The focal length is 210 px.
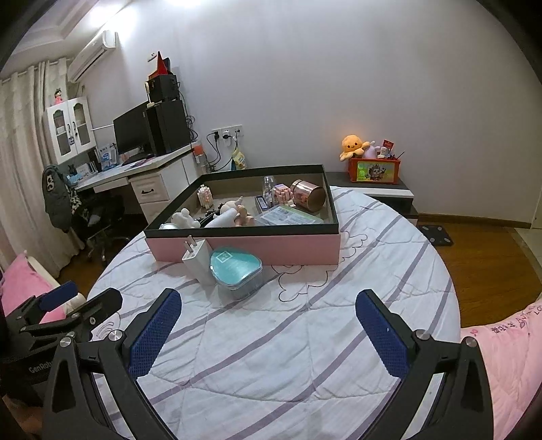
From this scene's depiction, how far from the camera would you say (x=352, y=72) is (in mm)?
977

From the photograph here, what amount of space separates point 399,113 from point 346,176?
62.9 centimetres

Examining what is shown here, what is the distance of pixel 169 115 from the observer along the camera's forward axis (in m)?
1.16

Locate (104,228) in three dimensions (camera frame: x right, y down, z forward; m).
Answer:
(-1.484, -0.037, 1.484)

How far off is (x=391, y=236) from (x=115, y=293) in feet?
1.12

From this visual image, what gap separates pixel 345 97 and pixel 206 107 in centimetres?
98.9

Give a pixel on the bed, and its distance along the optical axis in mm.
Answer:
(305, 338), 177 mm

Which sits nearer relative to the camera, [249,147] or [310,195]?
[310,195]

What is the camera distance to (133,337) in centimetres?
6.3

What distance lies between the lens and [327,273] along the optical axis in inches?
9.59

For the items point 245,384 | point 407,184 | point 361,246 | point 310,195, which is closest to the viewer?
point 245,384

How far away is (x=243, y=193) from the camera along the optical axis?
46.8cm

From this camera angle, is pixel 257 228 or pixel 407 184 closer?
pixel 257 228

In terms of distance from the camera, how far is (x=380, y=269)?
229mm

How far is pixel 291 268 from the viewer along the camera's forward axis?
26.2cm

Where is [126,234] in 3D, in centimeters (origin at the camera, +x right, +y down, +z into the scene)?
(-144.9, 1.7, 180.5)

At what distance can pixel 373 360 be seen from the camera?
14.1cm

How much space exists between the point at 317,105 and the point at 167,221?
1.27 m
